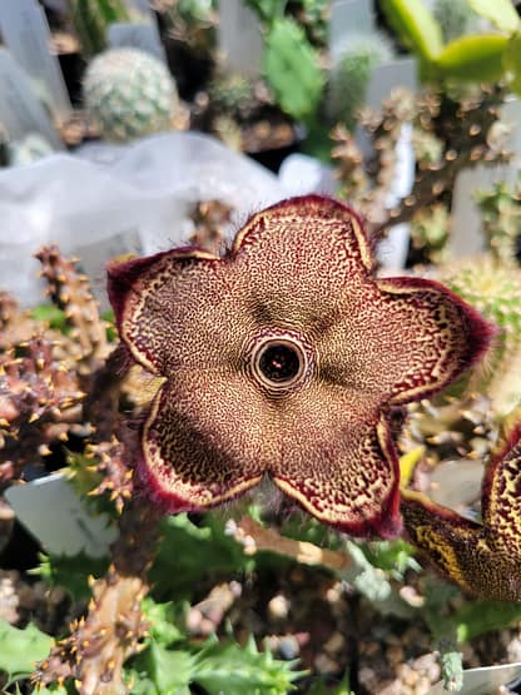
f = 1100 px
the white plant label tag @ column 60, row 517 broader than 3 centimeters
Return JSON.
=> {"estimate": false}
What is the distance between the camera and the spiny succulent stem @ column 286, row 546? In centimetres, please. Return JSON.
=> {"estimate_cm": 29.6}
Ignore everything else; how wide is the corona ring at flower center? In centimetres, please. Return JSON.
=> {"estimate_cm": 1.4}
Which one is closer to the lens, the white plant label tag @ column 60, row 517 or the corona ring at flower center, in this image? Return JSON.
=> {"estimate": "corona ring at flower center"}
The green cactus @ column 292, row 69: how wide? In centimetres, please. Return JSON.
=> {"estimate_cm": 2.3}
